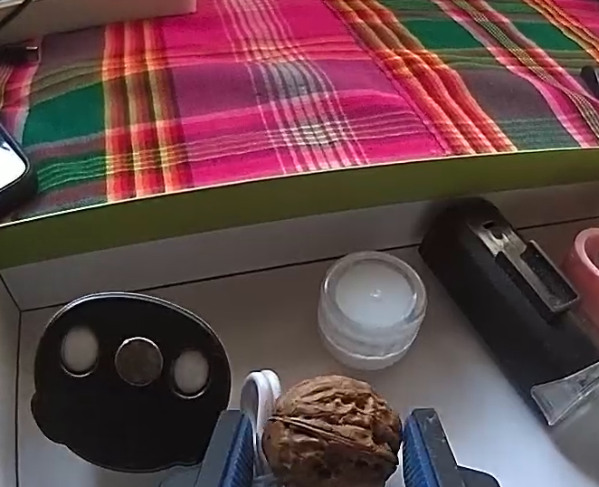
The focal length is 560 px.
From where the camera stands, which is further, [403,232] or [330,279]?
[403,232]

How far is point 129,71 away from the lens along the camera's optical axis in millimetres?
234

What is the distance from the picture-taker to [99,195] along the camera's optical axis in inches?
7.30

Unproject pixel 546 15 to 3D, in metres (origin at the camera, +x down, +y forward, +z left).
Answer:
(-0.154, 0.323, -0.161)

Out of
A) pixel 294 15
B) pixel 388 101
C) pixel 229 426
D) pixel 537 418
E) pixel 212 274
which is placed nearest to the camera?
pixel 229 426

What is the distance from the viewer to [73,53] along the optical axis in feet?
0.836

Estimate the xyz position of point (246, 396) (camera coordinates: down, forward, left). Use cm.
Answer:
(3.5, 12.6, 1.3)

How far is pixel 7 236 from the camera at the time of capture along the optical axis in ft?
0.425

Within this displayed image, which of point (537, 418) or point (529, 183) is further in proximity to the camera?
point (529, 183)

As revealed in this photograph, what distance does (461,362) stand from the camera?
0.147 m

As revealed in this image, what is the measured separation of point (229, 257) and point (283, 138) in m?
0.072

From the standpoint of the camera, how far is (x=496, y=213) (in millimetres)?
159

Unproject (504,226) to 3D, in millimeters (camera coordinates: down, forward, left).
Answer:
(-5, 155, -60)

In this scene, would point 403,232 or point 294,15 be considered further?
point 294,15

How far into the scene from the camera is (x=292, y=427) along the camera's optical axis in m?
0.110

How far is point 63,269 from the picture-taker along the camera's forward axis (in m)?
0.142

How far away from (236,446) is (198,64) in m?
0.182

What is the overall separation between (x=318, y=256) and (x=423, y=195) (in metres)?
0.036

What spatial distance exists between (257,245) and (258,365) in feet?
0.108

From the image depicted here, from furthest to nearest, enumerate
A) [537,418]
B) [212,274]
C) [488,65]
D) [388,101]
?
[488,65] → [388,101] → [212,274] → [537,418]

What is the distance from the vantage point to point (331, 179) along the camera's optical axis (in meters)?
0.146

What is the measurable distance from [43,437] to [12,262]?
47mm

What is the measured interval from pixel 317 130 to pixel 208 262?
85mm
